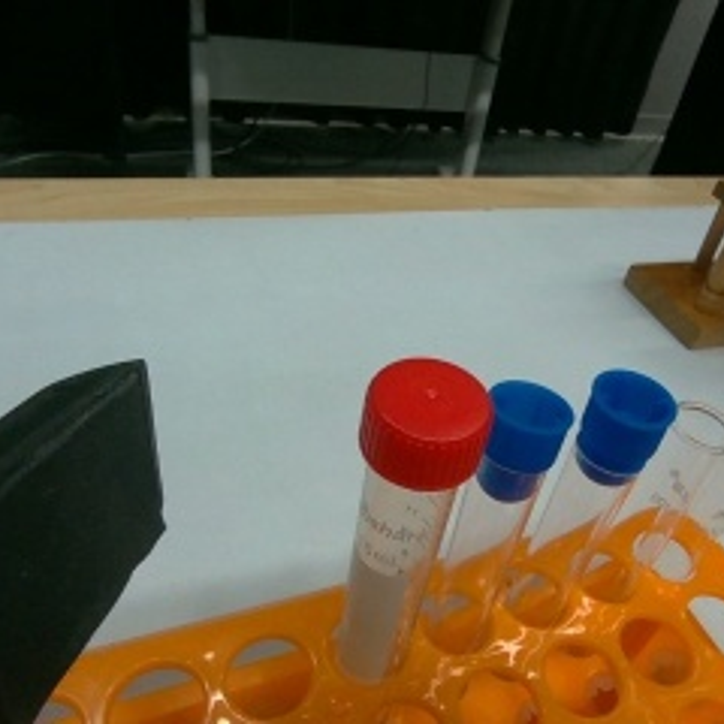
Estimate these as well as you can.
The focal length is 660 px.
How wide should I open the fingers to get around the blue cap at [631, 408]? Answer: Probably around 14 mm.
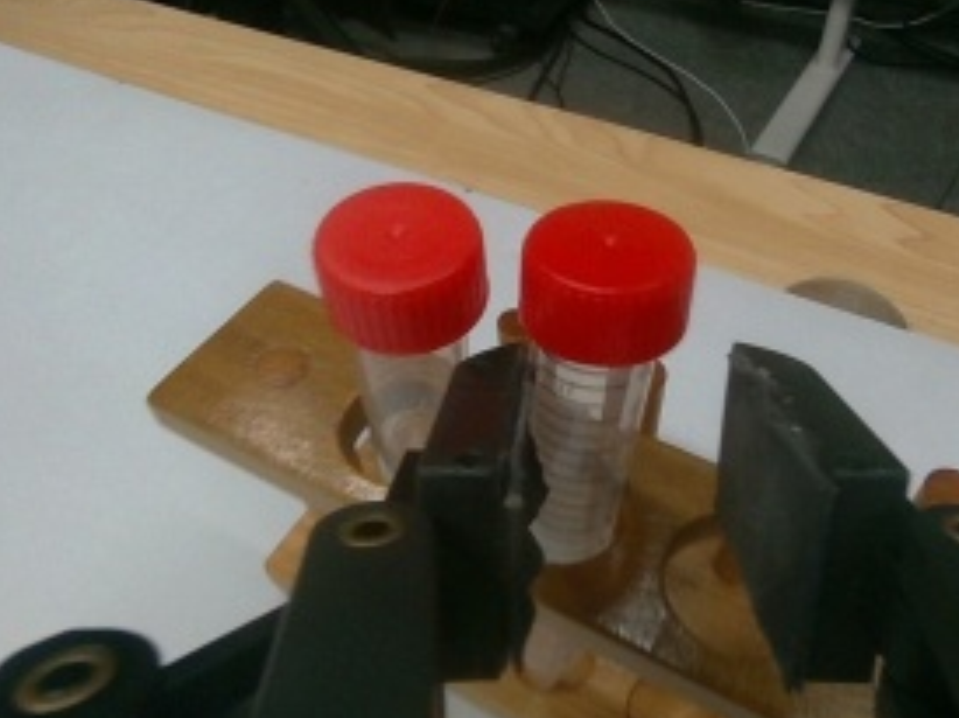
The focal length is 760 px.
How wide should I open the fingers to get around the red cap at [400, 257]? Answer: Probably around 20 mm.
